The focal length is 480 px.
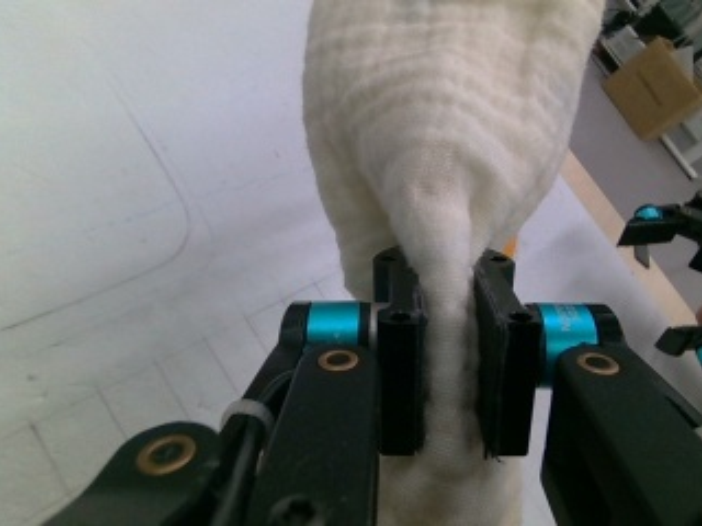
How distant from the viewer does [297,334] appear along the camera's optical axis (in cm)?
7.9

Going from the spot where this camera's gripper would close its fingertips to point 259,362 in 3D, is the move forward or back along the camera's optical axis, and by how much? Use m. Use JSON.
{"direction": "forward", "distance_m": 0.086}

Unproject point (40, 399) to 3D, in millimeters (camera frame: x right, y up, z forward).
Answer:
(-97, -43, 158)

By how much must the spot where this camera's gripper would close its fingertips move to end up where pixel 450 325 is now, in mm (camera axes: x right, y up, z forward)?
(-2, -4, -28)

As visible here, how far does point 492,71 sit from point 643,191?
2.62 metres

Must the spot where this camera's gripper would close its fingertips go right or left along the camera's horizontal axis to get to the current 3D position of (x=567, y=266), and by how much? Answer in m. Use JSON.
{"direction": "right", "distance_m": 0.148}

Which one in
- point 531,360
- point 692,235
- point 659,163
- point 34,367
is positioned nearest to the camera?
point 531,360

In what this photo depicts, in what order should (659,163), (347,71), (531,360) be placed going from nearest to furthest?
(531,360) < (347,71) < (659,163)

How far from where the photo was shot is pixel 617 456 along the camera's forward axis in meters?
0.05

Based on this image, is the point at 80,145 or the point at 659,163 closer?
the point at 80,145

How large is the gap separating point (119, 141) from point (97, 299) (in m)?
0.07

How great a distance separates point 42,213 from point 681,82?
3.00 m

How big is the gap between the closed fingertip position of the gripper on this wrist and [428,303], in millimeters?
28

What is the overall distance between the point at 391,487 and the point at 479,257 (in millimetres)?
45

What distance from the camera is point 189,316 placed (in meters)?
0.19

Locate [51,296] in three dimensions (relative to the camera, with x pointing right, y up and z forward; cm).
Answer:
(-10.3, -1.2, 17.3)

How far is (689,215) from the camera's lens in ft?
1.00

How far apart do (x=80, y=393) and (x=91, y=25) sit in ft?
0.58

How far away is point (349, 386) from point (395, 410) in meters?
0.02

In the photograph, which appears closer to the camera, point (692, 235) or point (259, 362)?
point (259, 362)

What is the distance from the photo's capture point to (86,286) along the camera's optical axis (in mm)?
181

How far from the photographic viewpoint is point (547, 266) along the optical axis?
341mm

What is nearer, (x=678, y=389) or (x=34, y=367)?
(x=34, y=367)

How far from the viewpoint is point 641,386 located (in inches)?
2.32

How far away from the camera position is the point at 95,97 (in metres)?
0.22

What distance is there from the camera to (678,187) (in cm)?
255.9

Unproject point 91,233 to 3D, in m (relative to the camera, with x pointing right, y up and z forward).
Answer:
(-0.099, 0.011, 0.190)
